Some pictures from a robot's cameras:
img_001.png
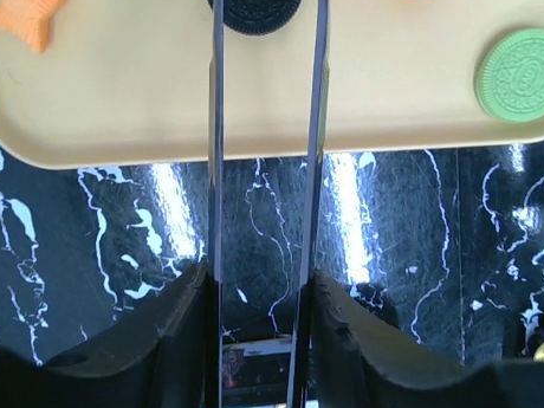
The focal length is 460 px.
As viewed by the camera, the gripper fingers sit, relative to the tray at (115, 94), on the right.
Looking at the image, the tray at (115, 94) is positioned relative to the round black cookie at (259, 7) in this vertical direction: down.
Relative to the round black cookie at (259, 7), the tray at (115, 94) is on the left in the image.
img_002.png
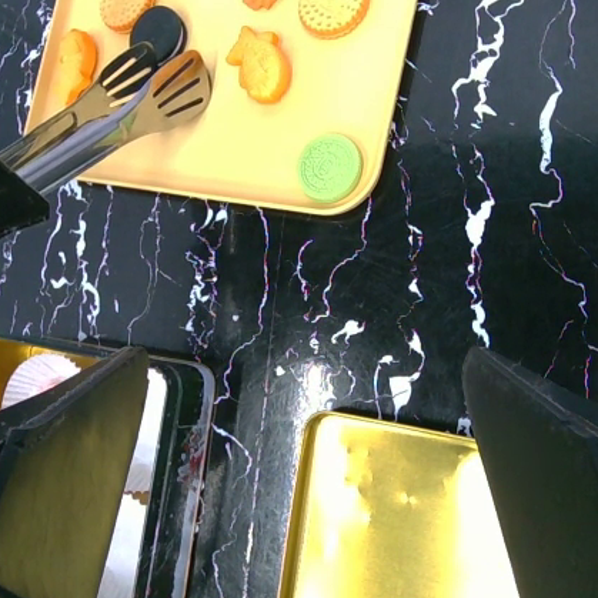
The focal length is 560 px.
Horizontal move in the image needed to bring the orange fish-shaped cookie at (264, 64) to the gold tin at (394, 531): right.
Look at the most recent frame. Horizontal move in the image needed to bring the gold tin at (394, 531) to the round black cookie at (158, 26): left.
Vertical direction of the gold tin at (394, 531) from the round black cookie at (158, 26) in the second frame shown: down
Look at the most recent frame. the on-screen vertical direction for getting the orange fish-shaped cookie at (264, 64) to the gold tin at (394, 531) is down
